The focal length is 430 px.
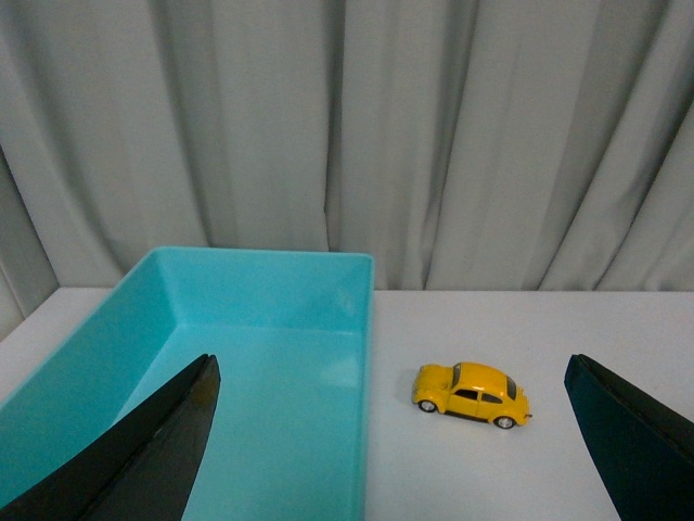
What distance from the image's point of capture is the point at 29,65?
41.0 centimetres

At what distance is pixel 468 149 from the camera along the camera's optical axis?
45.0cm

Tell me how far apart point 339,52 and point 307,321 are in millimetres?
283

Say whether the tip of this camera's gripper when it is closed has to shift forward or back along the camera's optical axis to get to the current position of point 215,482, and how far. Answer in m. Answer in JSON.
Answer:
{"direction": "forward", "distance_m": 0.241}

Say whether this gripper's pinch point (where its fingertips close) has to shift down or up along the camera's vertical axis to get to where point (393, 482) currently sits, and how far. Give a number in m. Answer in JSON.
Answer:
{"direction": "down", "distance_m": 0.153}

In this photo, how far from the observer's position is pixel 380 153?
46.2cm

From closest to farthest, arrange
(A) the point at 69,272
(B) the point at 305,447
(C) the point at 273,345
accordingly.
(B) the point at 305,447
(C) the point at 273,345
(A) the point at 69,272

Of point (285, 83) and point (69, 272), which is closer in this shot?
point (285, 83)

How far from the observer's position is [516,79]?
0.409 meters

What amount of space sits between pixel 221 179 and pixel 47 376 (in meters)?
0.260

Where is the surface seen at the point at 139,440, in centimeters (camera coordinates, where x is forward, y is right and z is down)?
(7.0, -3.4, 2.8)

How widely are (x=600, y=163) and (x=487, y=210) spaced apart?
0.127m

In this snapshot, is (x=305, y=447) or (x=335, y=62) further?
(x=335, y=62)

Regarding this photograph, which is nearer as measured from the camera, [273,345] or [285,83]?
[285,83]

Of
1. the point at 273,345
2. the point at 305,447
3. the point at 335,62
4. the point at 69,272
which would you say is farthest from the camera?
the point at 69,272

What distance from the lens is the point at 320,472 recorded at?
35.2 cm

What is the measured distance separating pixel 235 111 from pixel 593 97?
36.2 cm

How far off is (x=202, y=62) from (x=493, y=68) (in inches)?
11.04

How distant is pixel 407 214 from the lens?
51.2 centimetres

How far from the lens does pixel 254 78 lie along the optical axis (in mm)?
417

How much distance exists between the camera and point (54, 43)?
1.344ft

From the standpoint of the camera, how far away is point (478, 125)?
0.434 m

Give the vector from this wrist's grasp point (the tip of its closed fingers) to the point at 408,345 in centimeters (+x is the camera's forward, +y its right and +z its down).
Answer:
(38.3, 6.0, 6.7)

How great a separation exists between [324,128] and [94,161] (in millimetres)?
259

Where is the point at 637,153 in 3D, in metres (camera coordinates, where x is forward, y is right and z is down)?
(0.452, 0.306, -0.119)

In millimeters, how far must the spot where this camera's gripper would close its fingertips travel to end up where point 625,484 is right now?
53

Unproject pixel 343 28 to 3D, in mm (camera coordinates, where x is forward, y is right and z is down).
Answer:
(403, -3, -223)
